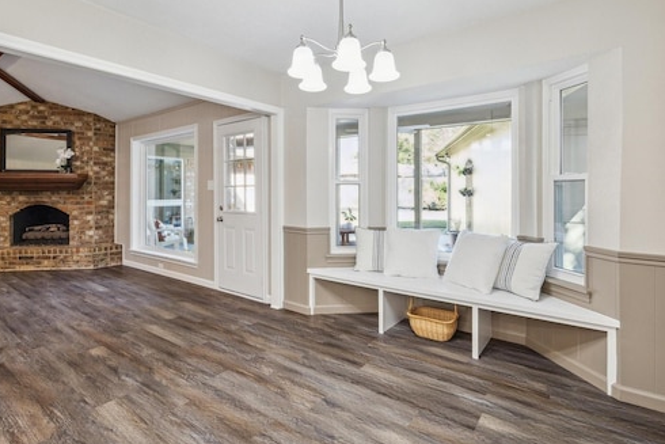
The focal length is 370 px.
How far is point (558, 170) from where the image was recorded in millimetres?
2764

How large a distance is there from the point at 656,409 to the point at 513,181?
5.44 ft

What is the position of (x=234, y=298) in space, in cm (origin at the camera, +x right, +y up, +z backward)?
(-113, -85, -426)

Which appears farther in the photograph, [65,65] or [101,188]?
[101,188]

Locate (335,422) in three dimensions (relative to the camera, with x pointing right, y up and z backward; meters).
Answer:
(0.01, -1.04, -2.01)

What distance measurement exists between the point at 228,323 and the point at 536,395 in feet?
7.93

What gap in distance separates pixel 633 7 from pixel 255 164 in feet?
10.7

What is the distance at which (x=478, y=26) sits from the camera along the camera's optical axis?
2.63 meters

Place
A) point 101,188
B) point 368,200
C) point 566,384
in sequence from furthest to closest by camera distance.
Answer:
point 101,188, point 368,200, point 566,384

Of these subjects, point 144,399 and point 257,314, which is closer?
point 144,399

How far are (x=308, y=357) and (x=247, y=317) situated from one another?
107cm

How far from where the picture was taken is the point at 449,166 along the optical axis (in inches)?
136

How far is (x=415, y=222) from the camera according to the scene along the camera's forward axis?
368cm

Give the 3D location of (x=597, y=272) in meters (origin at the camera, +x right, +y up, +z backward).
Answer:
(1.64, -0.30, -2.38)

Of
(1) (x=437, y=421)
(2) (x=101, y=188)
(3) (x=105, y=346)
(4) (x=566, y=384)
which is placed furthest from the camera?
(2) (x=101, y=188)

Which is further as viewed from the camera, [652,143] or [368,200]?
[368,200]

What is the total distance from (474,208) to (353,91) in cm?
187

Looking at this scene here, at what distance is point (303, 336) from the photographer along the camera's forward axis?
10.4 feet

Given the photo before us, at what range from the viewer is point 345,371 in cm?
256

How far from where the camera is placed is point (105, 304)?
392 centimetres

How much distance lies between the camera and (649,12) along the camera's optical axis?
6.72 ft

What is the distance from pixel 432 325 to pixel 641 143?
184 cm

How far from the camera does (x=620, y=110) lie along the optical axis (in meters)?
2.17
